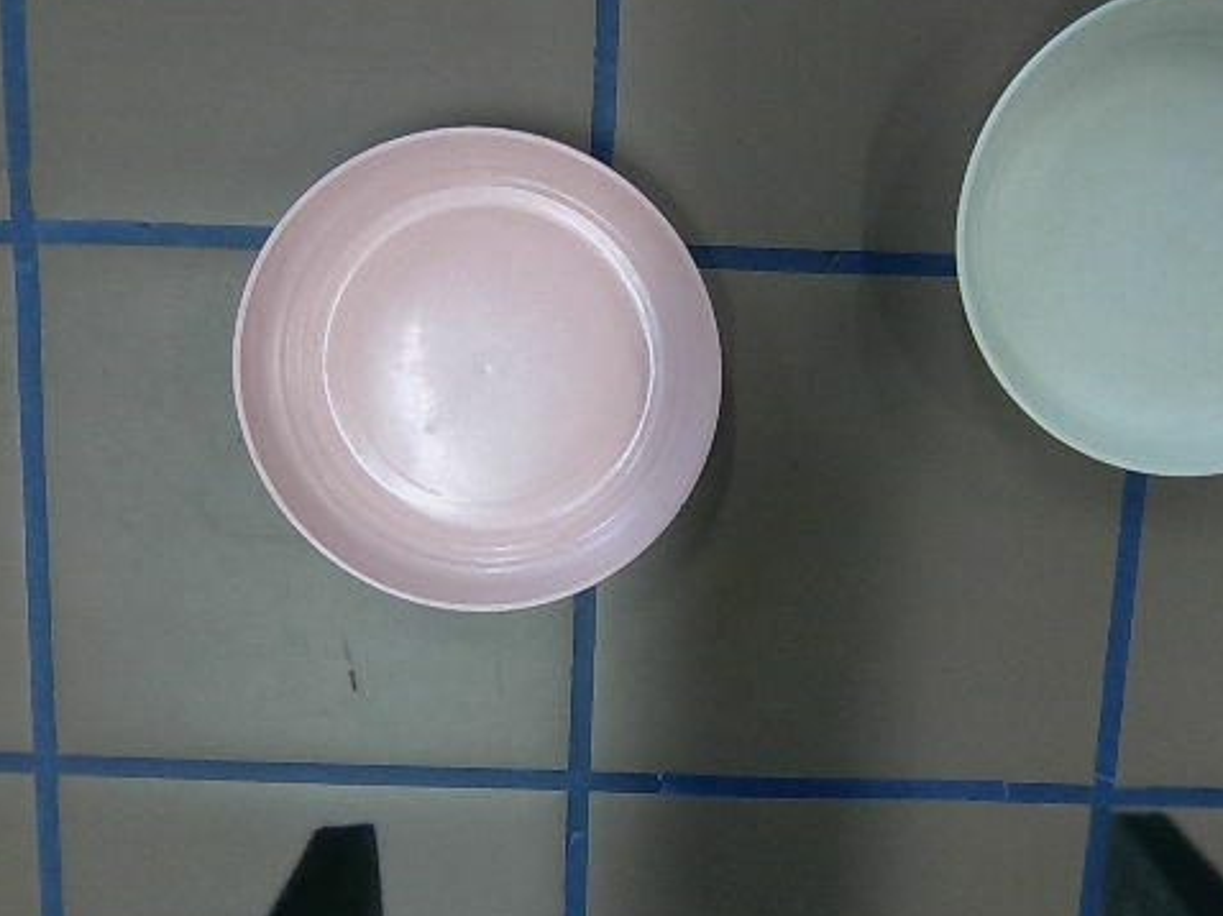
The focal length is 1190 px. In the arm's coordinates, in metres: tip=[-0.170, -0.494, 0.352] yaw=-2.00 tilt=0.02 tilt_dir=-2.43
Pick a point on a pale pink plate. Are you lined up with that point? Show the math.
Pale pink plate: pixel (477, 344)
Where the gripper would land: (660, 453)
Offset right in the picture: about -0.077 m
Offset up in the picture: about 0.048 m
Picture right, in the arm's axes = (cos(yaw), sin(yaw)) = (cos(-2.00), sin(-2.00)) = (-0.416, -0.909)
Picture up, in the arm's axes = (-sin(yaw), cos(yaw)) = (0.909, -0.416)
Move = offset right * picture right + offset up * picture up = -0.077 * (-0.416, -0.909) + 0.048 * (0.909, -0.416) = (0.076, 0.050) m
Target = tip + move = (-0.170, -0.494) + (0.076, 0.050) = (-0.094, -0.444) m
Length of the move = sqrt(0.076^2 + 0.050^2) = 0.091 m
Lined up (within 0.02 m)? 0.091 >= 0.02, so no
